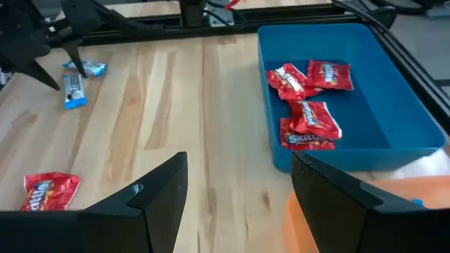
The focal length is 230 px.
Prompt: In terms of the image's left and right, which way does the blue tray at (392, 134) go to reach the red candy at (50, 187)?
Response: left

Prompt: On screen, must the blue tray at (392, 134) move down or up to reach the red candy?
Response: down

